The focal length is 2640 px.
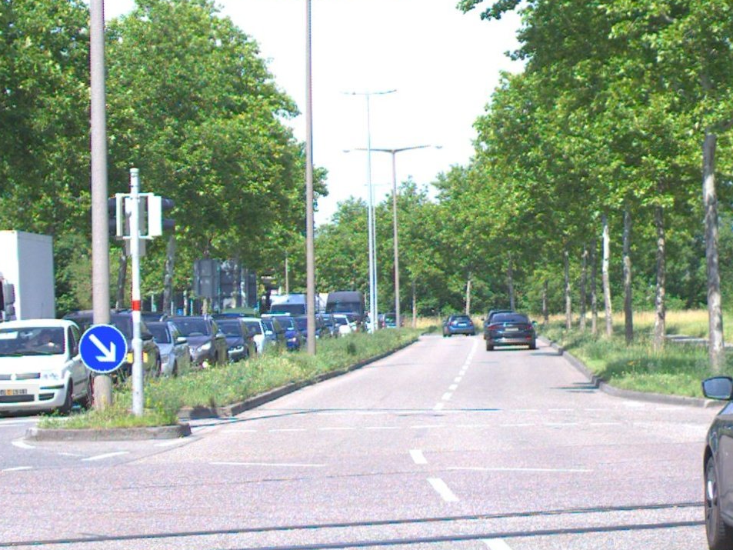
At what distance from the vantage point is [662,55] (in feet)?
179

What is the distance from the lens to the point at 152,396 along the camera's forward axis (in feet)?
127

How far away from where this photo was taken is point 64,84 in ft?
216

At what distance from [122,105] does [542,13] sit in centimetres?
2152

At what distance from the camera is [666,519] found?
60.2ft

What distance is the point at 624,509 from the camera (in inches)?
768

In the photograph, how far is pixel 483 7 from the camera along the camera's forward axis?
161ft

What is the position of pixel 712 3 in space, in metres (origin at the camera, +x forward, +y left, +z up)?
(47.13, -6.19, 4.82)

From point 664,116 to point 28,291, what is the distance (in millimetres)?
19351

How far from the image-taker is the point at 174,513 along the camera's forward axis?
19.6 meters

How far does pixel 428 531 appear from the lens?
57.3 feet

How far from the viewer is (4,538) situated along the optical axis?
17.5 meters

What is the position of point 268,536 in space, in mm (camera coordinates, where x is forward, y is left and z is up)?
(17344, 642, -1709)

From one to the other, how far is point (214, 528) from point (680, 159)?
4779 centimetres

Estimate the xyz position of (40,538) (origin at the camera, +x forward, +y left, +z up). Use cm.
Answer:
(1744, 216, -173)
